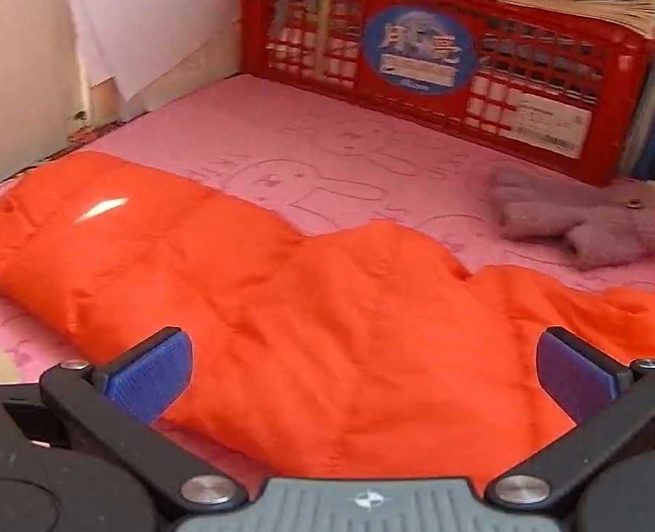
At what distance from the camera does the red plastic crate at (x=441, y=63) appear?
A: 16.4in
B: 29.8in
A
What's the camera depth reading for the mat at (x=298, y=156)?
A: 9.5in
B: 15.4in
B
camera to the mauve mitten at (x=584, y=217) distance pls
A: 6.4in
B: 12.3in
B
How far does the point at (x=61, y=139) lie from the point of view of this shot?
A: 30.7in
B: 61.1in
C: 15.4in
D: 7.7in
C
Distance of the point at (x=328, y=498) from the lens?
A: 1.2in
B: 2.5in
B
